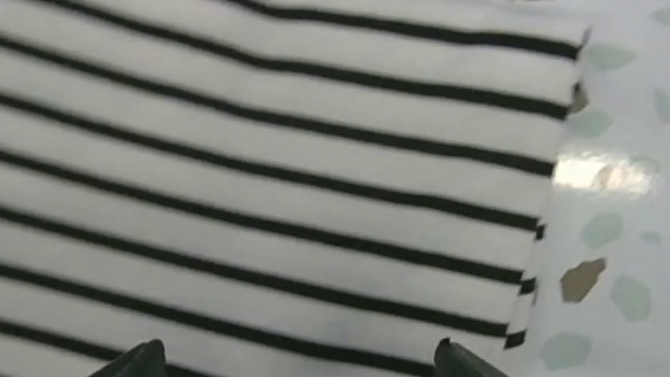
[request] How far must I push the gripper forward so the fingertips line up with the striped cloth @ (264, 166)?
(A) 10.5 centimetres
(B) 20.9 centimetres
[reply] A
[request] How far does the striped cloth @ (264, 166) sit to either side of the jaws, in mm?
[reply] left: 14 millimetres
